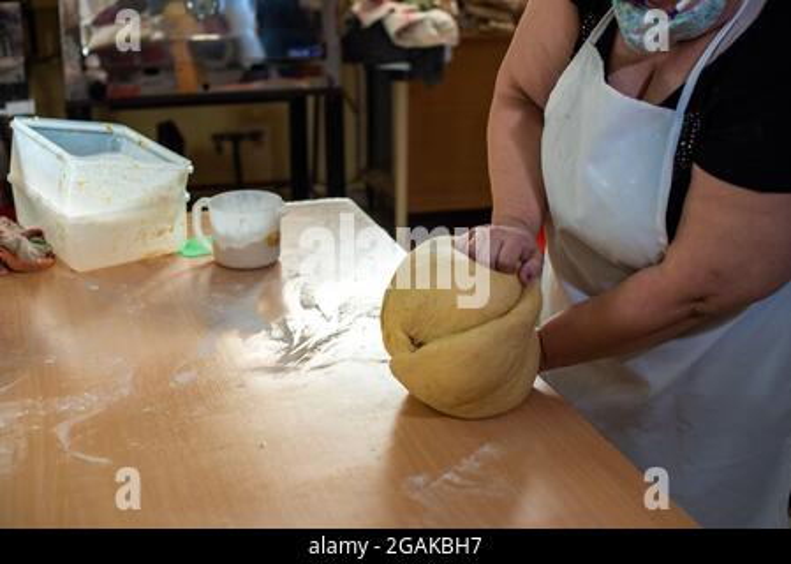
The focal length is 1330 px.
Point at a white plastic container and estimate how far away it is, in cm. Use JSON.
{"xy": [97, 191], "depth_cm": 234.0}
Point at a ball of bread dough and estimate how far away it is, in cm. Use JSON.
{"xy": [460, 335], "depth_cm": 187.8}
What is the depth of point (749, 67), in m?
1.804
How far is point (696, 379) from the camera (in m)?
2.110
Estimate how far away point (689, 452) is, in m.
2.154
